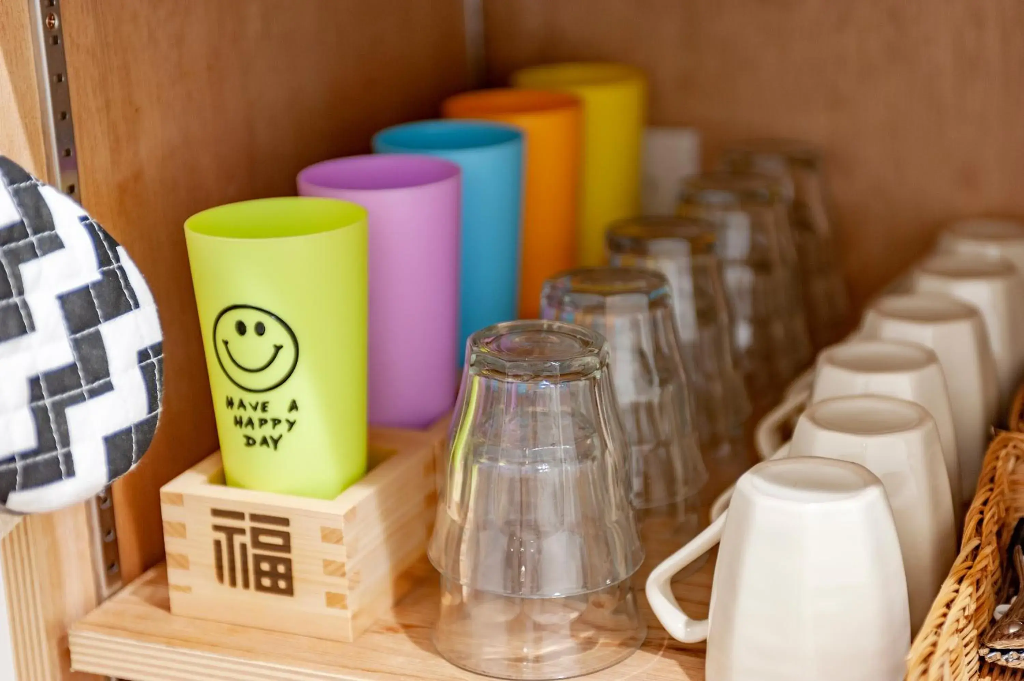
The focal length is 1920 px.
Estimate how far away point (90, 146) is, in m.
0.845
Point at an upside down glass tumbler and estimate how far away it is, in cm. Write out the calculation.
Location: (643, 390)
Edge pixels: (604, 267), (688, 540)
Size in pixels = √((688 − 604)² + (540 − 267)²) = 286 px
Actual size ≈ 14.0 cm
Distance = focal length × actual size / size in pixels = 1920 × 14.0 / 286 = 94.0 cm
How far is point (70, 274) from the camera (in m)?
0.780
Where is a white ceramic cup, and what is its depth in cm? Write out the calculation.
Location: (900, 475)
Edge pixels: (847, 397), (945, 576)
Size in pixels = √((945 − 847)² + (576 − 397)²) = 204 px
Actual size ≈ 8.8 cm
Distance = focal length × actual size / size in pixels = 1920 × 8.8 / 204 = 82.8 cm
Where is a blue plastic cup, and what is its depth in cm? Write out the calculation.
Location: (478, 208)
Edge pixels: (456, 120), (503, 320)
Size in pixels = √((503 − 456)² + (320 − 120)²) = 205 px
Actual size ≈ 10.7 cm
Distance = focal length × actual size / size in pixels = 1920 × 10.7 / 205 = 100.2 cm
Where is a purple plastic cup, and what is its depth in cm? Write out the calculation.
Location: (404, 276)
Edge pixels: (390, 156), (425, 426)
Size in pixels = √((425 − 390)² + (426 − 156)²) = 272 px
Actual size ≈ 13.1 cm
Distance = focal length × actual size / size in pixels = 1920 × 13.1 / 272 = 92.5 cm
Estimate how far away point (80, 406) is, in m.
0.781
